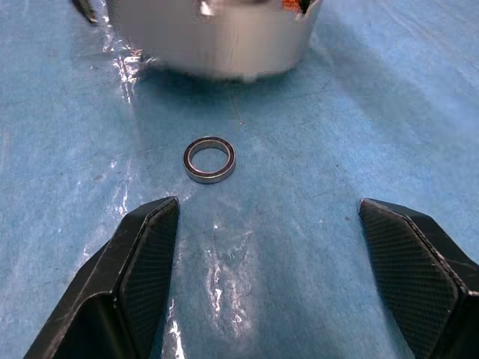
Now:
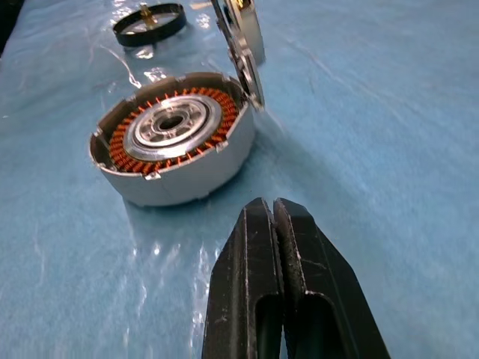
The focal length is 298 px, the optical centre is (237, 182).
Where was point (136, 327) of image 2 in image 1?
hidden
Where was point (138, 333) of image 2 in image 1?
hidden
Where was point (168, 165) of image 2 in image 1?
moved
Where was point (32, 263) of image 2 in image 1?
out of view
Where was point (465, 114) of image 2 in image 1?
out of view
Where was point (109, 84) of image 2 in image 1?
out of view
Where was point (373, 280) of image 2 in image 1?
hidden
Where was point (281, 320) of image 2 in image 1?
on the gripper
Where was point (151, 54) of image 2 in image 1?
out of view
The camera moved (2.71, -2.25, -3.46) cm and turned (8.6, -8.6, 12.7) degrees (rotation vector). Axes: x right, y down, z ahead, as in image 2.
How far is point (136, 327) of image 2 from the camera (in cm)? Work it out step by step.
Same point in image 1: hidden, so can't triangulate
Estimated depth: about 13.4 cm
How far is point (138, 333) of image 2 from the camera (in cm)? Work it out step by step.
Same point in image 1: hidden, so can't triangulate
Estimated depth: about 13.2 cm
